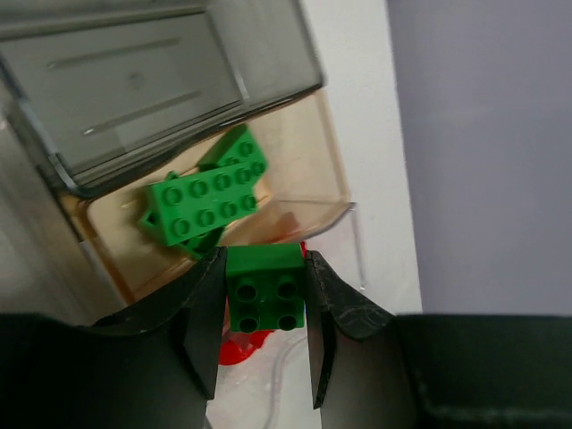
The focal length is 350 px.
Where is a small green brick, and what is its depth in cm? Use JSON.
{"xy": [264, 274], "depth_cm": 13.6}
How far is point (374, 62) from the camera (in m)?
0.421
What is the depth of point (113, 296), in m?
0.128
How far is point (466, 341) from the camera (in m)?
0.032
